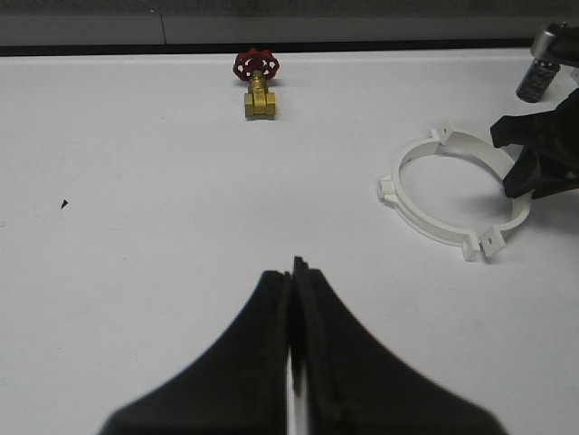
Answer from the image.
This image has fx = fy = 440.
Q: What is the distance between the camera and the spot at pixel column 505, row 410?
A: 31.9 cm
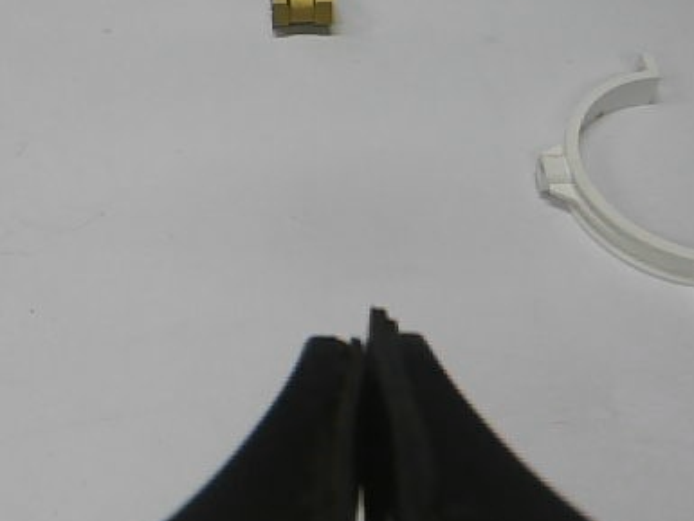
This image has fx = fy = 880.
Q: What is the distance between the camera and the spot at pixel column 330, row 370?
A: 11.4 cm
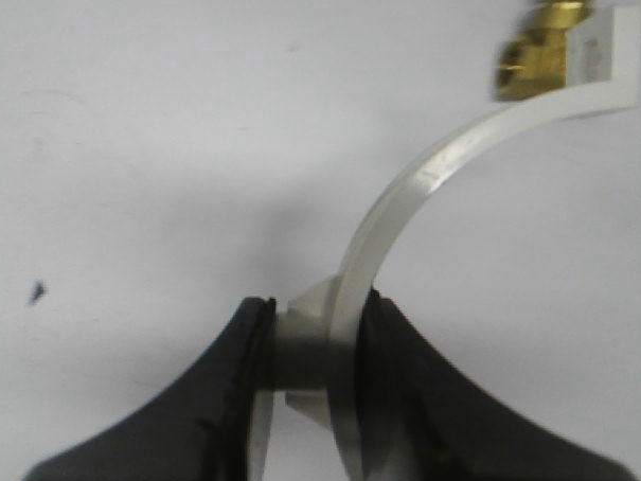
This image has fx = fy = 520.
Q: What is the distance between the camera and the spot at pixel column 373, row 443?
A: 10.5 cm
